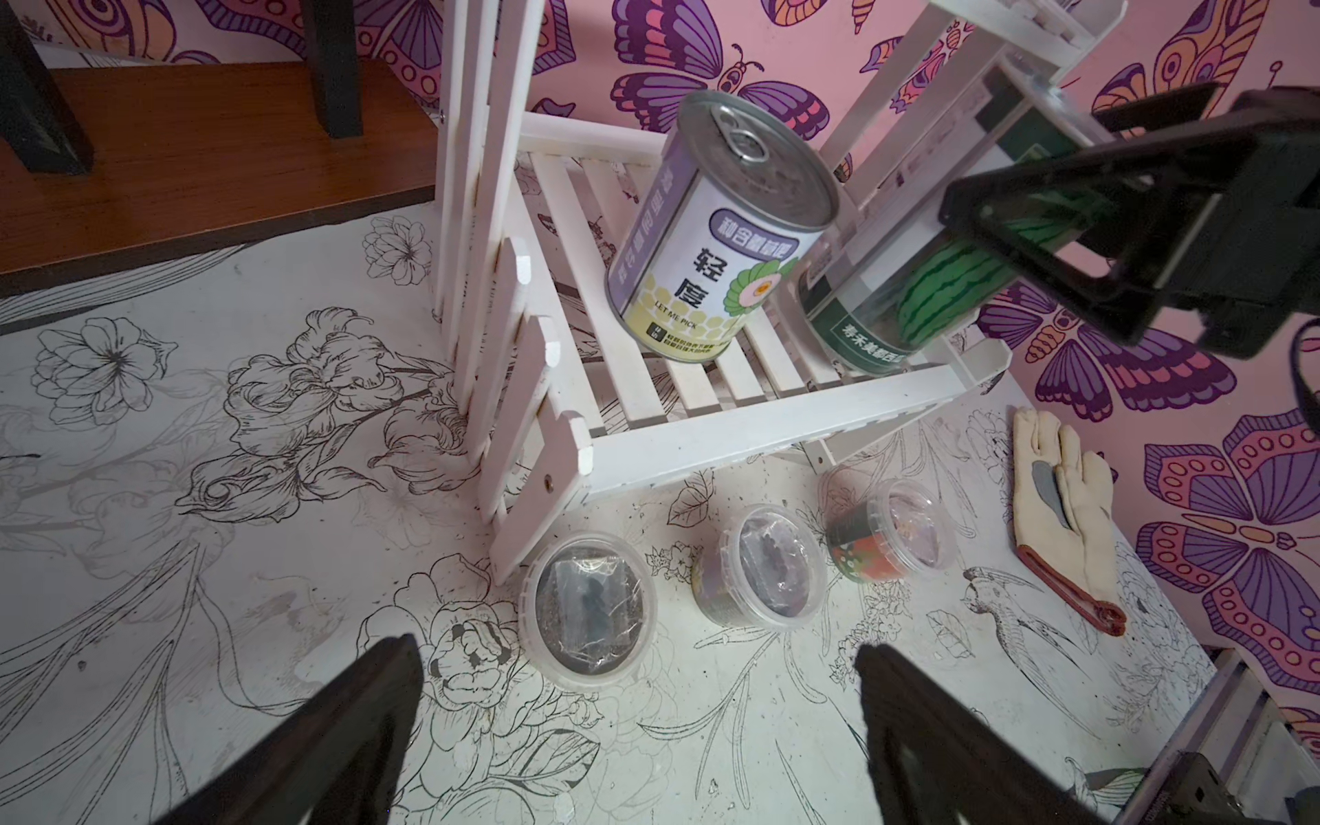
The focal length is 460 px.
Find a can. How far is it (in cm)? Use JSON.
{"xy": [740, 204], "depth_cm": 16.2}
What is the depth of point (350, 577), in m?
0.248
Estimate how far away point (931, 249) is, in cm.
20.4
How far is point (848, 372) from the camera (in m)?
0.279
